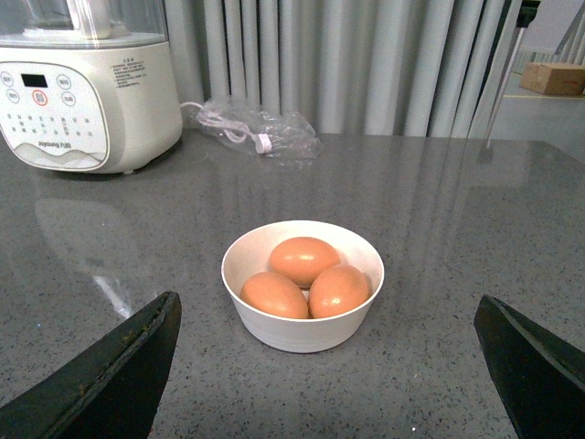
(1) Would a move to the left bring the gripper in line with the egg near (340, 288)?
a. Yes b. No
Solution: b. No
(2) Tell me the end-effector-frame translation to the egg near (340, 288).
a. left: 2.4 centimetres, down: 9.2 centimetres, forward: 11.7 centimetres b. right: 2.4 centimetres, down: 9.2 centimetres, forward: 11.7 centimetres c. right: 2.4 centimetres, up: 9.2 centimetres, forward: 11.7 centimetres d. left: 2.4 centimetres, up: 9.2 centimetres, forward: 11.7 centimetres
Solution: b. right: 2.4 centimetres, down: 9.2 centimetres, forward: 11.7 centimetres
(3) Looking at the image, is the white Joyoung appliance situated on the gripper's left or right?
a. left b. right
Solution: a. left
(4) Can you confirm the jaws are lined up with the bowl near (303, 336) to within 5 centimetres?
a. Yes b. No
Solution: b. No
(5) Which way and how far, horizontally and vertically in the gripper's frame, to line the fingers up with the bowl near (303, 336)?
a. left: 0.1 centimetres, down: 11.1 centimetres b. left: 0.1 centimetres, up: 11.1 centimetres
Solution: a. left: 0.1 centimetres, down: 11.1 centimetres
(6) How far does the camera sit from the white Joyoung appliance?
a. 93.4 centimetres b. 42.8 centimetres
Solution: b. 42.8 centimetres
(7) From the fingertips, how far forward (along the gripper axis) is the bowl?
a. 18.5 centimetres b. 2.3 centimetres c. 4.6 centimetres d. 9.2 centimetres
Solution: d. 9.2 centimetres
